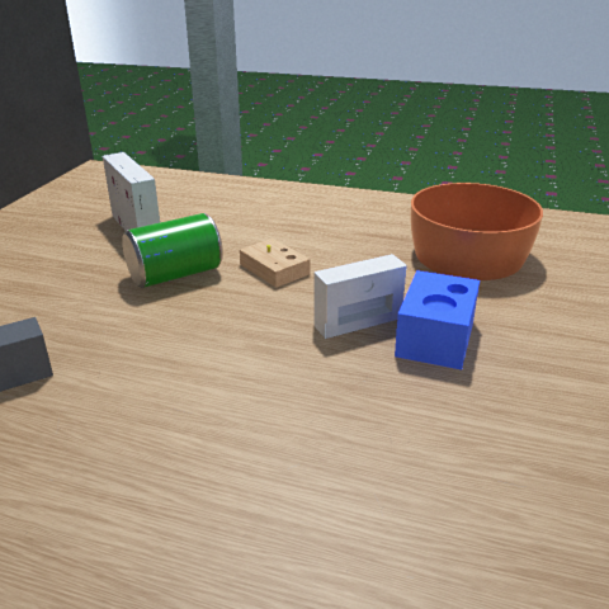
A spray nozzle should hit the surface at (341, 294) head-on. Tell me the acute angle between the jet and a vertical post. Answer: Roughly 90 degrees.
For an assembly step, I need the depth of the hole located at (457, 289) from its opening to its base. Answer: Roughly 9 mm.
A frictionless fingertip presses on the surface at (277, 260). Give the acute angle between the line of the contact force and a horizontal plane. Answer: Roughly 90 degrees.
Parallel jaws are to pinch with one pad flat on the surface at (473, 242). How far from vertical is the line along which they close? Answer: Roughly 86 degrees.
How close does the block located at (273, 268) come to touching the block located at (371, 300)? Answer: Roughly 99 mm.
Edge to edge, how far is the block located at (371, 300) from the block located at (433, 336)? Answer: Roughly 8 mm.
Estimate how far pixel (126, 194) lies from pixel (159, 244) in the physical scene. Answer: Roughly 161 mm.
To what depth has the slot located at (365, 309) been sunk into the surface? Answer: Roughly 14 mm.
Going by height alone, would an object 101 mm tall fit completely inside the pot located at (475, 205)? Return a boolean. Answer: False
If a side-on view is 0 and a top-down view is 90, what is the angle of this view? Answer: Roughly 31 degrees.
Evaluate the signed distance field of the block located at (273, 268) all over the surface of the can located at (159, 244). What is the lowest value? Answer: Roughly 30 mm.
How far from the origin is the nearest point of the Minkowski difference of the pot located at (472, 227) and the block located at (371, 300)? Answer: Roughly 99 mm.
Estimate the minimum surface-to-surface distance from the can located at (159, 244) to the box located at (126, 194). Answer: Roughly 63 mm.
